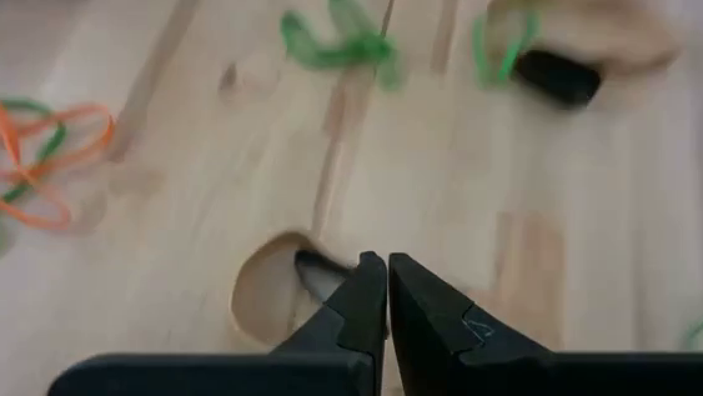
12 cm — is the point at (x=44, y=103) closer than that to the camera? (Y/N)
N.
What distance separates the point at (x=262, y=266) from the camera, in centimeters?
20.5 cm.
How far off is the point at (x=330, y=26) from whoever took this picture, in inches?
10.2 in.
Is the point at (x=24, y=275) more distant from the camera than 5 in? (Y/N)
Y.
